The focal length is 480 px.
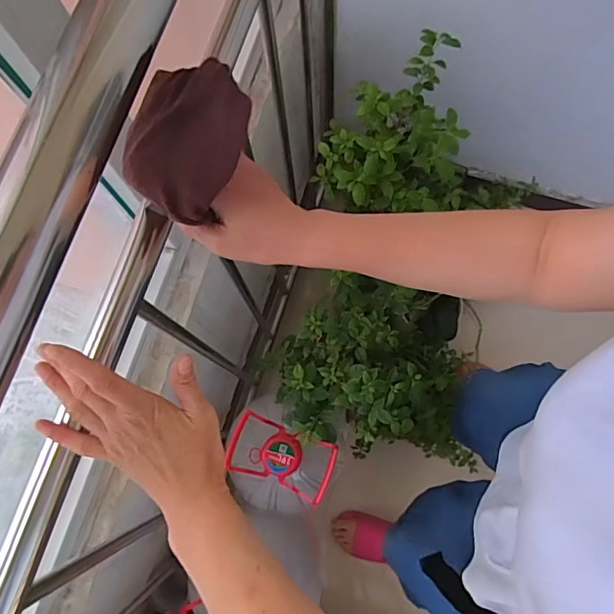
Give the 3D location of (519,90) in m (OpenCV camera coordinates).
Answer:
(0.518, -0.528, 1.177)

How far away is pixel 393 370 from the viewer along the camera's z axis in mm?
828

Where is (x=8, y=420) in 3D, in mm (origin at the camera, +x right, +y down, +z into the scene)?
(-329, 125, 532)

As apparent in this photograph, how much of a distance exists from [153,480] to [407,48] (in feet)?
3.451

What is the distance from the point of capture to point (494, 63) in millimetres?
1129

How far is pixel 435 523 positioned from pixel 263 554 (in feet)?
1.715

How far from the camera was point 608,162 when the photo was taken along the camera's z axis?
128.6 cm

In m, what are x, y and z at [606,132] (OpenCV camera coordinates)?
(0.759, -0.443, 1.225)

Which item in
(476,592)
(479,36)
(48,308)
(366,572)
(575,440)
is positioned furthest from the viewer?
(366,572)

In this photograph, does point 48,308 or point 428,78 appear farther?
point 428,78

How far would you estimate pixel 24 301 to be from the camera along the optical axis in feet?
1.973

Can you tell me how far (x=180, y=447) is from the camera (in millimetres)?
364

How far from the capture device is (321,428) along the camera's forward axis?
845 mm

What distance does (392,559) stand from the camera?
0.818 meters

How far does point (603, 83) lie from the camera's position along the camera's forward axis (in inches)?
44.30

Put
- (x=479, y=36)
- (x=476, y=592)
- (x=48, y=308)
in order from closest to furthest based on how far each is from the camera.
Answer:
(x=476, y=592) < (x=48, y=308) < (x=479, y=36)

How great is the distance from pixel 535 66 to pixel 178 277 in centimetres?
94.8

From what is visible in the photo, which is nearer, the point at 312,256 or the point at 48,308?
the point at 312,256

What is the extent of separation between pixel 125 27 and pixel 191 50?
0.300 m

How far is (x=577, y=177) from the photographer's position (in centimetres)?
133.7

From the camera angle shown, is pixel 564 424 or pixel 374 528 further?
pixel 374 528

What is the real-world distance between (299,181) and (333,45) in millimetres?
374

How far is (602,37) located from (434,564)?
3.588 ft
